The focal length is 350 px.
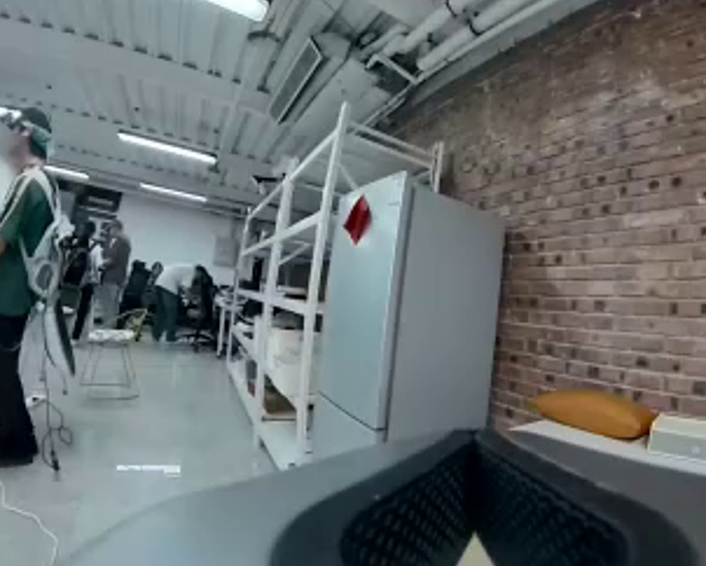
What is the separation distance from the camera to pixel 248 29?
238.4 cm

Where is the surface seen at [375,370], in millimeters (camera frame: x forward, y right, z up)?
(1123, 63, -278)

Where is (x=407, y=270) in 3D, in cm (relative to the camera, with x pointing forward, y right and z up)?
(114.1, 17.4, 4.1)

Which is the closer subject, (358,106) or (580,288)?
(580,288)

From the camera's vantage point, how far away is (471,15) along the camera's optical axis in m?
1.463

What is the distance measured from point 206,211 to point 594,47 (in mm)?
5501

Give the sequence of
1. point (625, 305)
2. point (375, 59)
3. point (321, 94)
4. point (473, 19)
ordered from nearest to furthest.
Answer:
point (625, 305) → point (473, 19) → point (375, 59) → point (321, 94)

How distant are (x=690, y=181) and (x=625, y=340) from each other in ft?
1.880

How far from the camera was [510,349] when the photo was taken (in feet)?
4.412

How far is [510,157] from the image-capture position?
147.2cm

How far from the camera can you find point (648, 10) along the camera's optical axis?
0.834m

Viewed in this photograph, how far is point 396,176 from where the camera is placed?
1167 mm

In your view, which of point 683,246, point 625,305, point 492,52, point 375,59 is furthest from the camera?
point 375,59

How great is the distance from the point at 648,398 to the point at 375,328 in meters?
0.909

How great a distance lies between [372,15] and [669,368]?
2.597 metres

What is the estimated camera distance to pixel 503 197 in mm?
1485

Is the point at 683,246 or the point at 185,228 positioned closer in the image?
the point at 683,246

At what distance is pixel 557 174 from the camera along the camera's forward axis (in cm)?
122.0

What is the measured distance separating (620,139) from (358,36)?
2046 mm

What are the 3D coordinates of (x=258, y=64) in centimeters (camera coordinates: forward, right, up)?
(282.0, -90.0, 181.7)

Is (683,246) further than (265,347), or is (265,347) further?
(265,347)

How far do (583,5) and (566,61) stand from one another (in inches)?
13.19

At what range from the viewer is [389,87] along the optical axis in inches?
90.07
